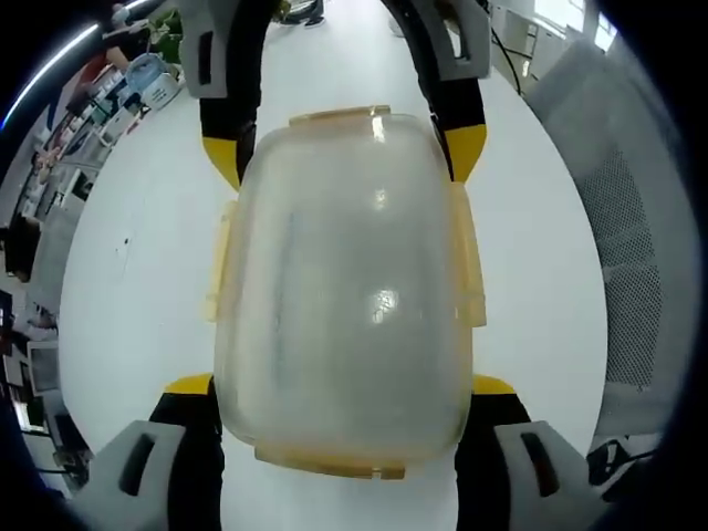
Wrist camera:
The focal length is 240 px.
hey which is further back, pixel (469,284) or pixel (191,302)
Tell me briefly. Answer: pixel (191,302)
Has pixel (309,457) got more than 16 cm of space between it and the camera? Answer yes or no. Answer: no
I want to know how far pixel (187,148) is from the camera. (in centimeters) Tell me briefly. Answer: Around 26.1 cm.
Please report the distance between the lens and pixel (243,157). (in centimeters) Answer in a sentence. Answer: Pixel (243,157) sits about 10.5 cm away.
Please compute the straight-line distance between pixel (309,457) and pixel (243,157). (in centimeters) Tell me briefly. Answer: Estimated: 14.3 cm.
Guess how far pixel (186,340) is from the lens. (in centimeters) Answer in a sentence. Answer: The camera is 17.0 cm from pixel (186,340).
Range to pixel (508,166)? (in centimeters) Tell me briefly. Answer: Maybe 17.2 cm.
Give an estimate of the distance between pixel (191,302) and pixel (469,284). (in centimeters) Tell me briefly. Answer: Close to 21.7 cm.
